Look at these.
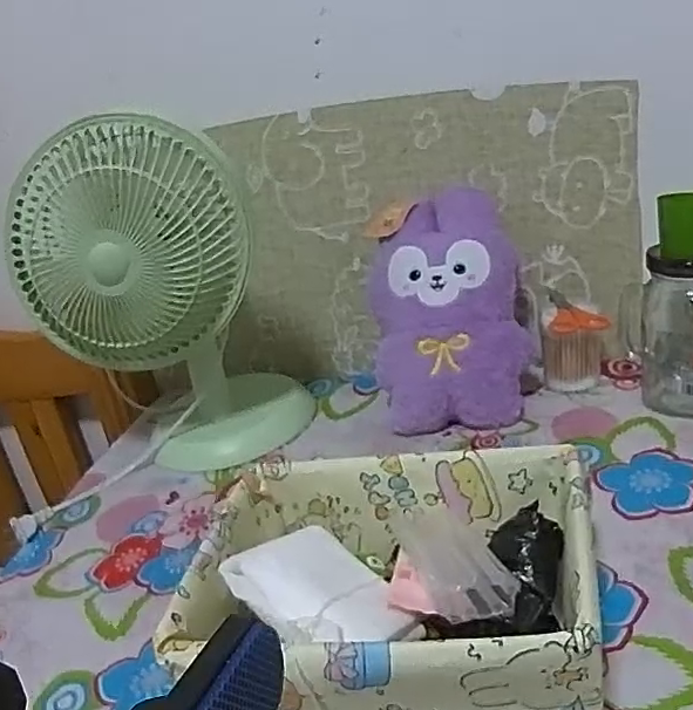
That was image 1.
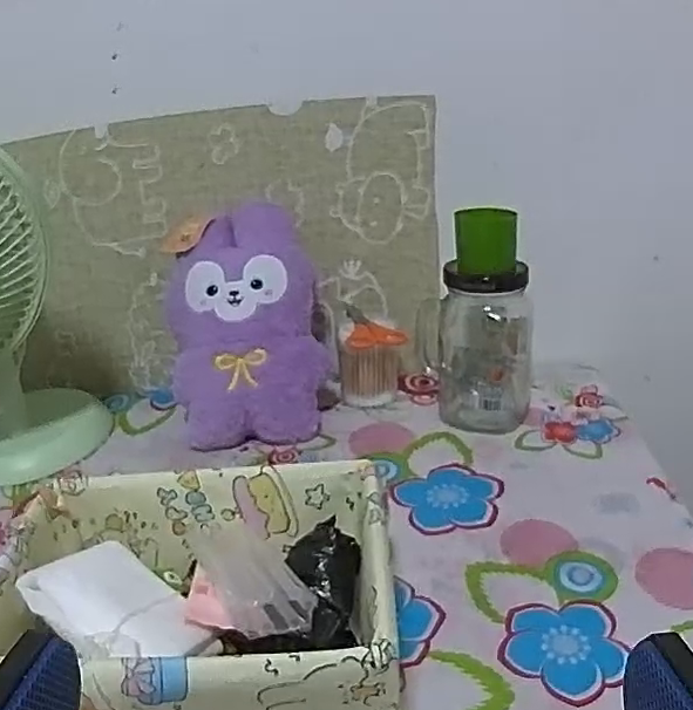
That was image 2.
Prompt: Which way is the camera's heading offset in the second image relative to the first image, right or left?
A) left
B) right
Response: B

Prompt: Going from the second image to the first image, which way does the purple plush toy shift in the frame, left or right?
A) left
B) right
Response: B

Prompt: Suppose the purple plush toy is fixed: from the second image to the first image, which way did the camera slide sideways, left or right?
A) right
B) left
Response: B

